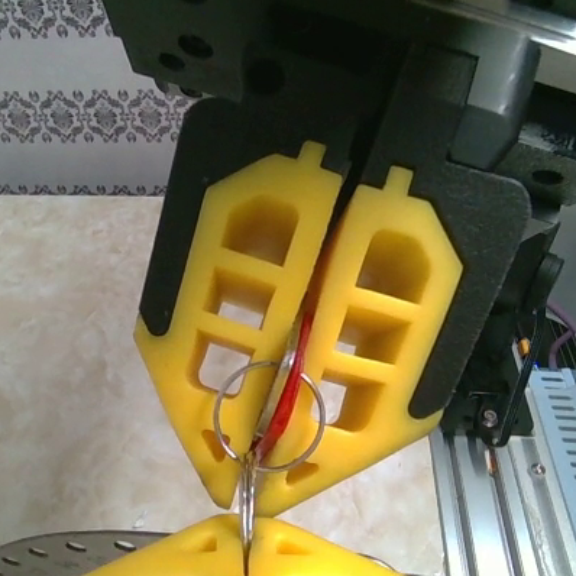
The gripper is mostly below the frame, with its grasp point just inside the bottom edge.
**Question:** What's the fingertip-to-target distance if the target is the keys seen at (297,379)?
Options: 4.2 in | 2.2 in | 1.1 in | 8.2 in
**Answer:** 1.1 in

